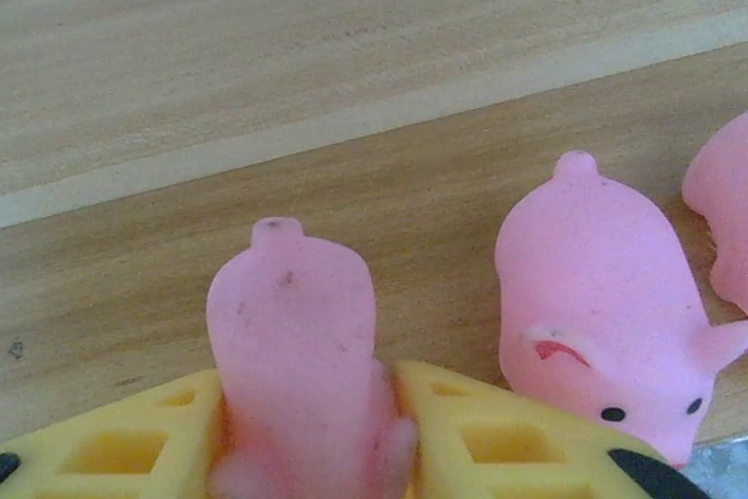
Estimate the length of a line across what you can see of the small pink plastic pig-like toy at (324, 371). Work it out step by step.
Real span ≈ 2.3 cm
Opposite edges: (220, 373), (384, 370)
Apparent span = √((384 - 220)² + (373 - 370)²) = 164 px
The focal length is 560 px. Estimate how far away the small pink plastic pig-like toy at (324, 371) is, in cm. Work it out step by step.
Distance = focal length × real span / apparent span = 560 × 2.3 / 164 = 7.9 cm
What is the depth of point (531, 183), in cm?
12.2
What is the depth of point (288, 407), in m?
0.074
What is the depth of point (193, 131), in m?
0.140
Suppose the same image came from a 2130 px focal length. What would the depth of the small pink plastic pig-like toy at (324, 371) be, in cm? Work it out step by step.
Distance = focal length × real span / apparent span = 2130 × 2.3 / 164 = 29.9 cm
